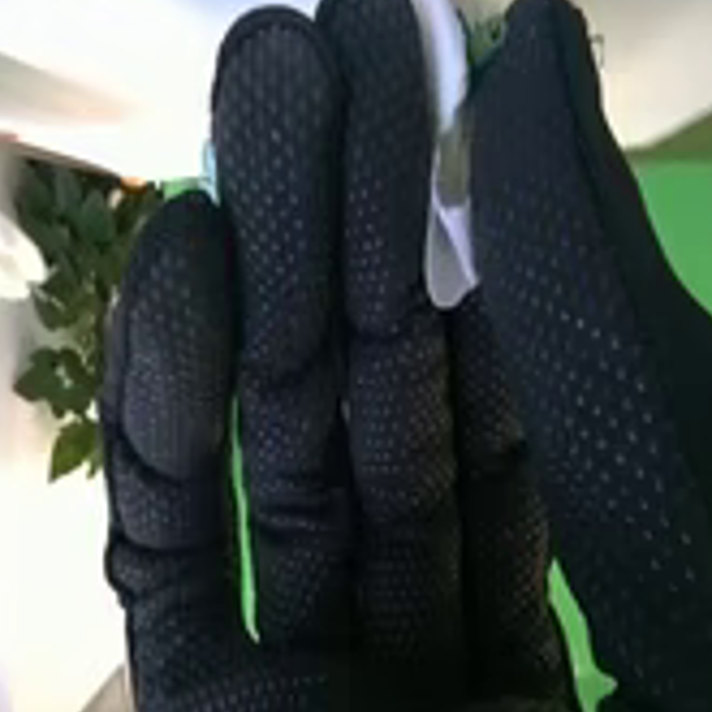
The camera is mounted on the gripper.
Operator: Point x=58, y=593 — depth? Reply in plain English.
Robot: Roughly 9.8 ft from the viewpoint.
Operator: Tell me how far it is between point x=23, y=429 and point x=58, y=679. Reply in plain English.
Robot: About 3.3 ft.
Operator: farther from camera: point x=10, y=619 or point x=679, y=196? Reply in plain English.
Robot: That's point x=10, y=619.
